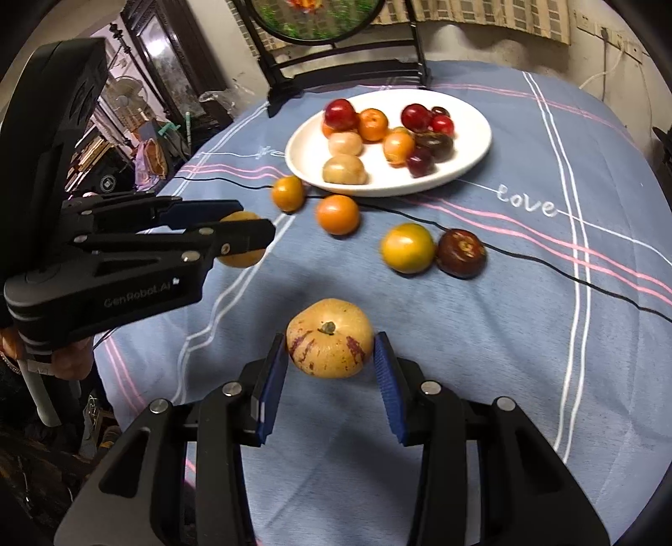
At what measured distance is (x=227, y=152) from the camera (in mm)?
438

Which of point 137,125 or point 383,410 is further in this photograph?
point 137,125

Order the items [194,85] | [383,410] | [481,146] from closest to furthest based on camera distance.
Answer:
1. [383,410]
2. [481,146]
3. [194,85]

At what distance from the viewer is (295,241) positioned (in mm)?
260

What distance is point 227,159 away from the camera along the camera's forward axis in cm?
41.8

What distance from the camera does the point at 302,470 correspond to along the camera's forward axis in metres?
0.141

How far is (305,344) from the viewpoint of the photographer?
0.353ft

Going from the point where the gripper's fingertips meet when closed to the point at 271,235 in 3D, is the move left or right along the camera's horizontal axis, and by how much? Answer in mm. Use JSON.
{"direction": "left", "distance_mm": 37}

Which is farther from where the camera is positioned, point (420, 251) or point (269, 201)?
point (269, 201)

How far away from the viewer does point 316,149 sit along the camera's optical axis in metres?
0.324

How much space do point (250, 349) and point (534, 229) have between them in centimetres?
27.3

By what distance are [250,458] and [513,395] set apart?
0.194 meters

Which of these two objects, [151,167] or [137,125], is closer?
[151,167]

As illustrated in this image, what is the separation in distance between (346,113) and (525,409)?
32.8 centimetres

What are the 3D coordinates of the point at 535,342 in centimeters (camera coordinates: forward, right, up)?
(13.7, 14.4, -4.9)

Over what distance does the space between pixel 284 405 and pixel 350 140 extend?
0.280 m

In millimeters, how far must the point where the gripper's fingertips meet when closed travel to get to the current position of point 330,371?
24

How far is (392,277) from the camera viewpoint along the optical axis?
0.204 meters

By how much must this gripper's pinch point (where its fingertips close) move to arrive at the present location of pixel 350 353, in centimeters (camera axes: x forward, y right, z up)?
(-2.4, 0.6, 0.3)

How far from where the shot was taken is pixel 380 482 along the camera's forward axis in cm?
12.5

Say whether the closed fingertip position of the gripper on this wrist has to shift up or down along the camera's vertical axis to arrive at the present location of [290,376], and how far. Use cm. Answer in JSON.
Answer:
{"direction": "down", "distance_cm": 4.2}

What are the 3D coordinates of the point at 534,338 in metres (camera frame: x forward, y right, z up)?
(0.139, 0.144, -0.046)

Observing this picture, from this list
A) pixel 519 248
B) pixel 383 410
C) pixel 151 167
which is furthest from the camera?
pixel 151 167

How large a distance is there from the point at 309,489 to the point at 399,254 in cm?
18.2

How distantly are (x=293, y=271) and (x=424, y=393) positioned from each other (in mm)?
185

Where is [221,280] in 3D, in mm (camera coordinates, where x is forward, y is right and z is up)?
(262, -121, -7)

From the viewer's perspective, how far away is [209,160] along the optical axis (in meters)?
0.442
